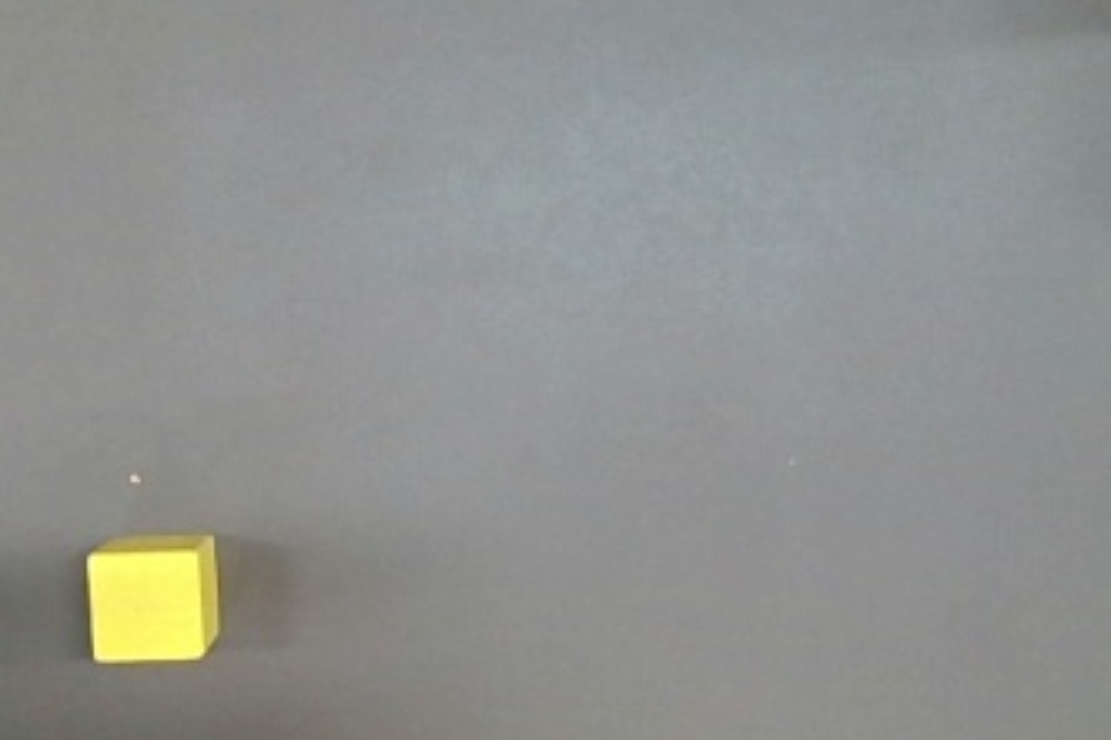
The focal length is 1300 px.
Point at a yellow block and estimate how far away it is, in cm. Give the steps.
Pixel: (148, 584)
Opposite edges: (153, 537), (153, 661)
Size in the image = 661 − 537 = 124 px
Physical size ≈ 5.5 cm
Depth = focal length × physical size ÷ size in the image = 1300 × 5.5 ÷ 124 = 57.7 cm
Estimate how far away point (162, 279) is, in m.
0.601
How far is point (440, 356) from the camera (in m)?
0.606
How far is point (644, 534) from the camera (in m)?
0.618
